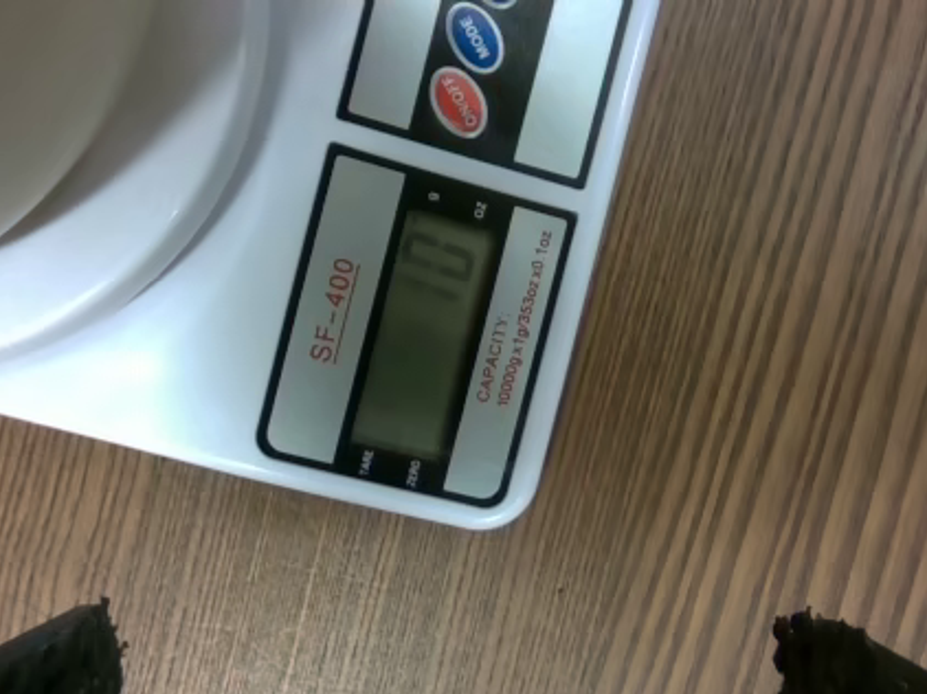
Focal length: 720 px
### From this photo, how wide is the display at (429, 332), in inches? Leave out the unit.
0.8

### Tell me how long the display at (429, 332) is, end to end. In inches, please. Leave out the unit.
2.0

